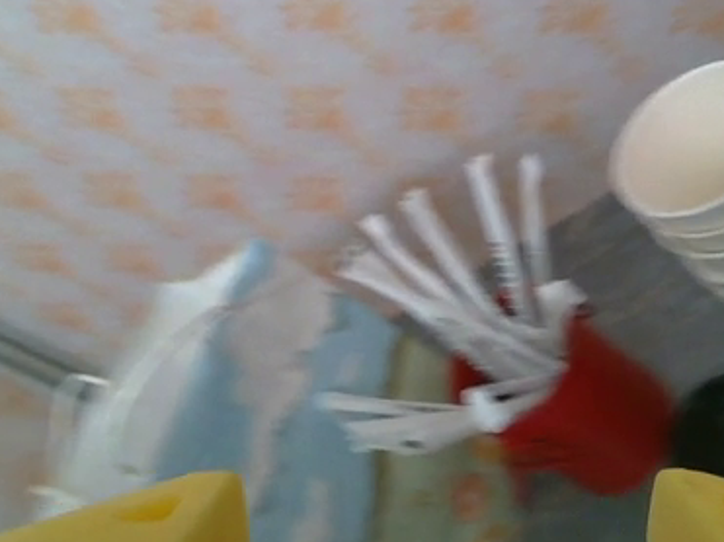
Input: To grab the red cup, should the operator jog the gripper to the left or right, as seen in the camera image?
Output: right
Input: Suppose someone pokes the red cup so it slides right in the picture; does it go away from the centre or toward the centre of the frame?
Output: away from the centre
